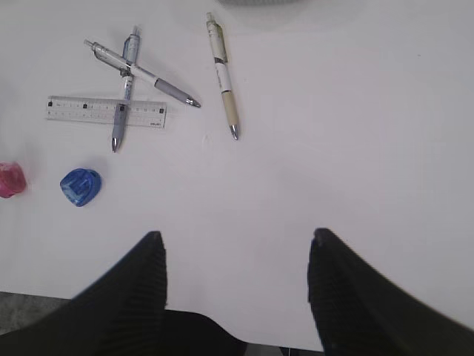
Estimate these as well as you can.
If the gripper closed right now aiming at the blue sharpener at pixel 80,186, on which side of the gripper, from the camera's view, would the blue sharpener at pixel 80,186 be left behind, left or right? left
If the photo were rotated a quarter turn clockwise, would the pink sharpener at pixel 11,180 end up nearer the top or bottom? top
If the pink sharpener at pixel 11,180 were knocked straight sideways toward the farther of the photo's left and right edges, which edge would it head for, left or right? right
